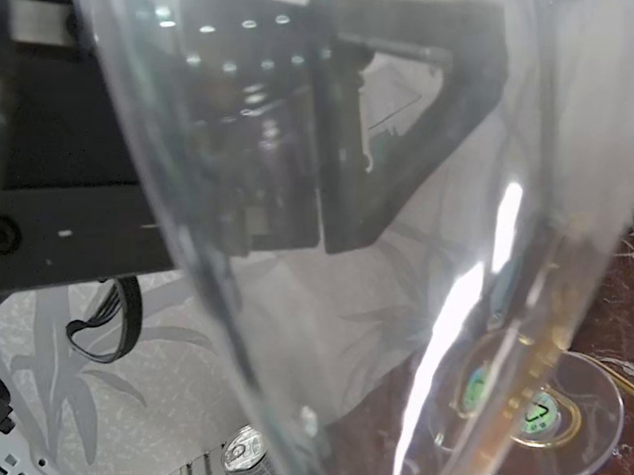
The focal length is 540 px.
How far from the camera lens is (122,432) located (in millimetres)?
789

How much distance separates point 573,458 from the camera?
197mm

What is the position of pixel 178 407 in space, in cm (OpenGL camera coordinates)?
(-20.3, -24.1, -80.0)

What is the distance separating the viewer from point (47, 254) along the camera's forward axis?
125 mm

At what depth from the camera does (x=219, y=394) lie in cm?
81.2

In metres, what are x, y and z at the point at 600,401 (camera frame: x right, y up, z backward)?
(0.119, -0.065, -0.208)

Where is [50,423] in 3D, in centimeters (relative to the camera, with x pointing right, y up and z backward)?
(-36.5, -24.6, -75.8)

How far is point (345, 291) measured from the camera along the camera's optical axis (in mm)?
95

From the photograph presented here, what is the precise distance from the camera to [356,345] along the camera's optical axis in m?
0.092

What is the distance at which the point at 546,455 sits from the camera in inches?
7.99

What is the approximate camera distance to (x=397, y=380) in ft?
0.284

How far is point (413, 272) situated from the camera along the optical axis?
0.098 metres
